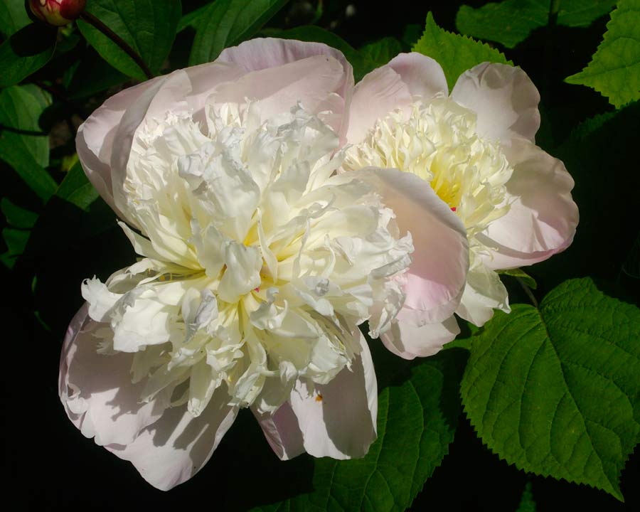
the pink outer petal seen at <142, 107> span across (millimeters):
57
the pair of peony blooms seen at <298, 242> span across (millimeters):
241
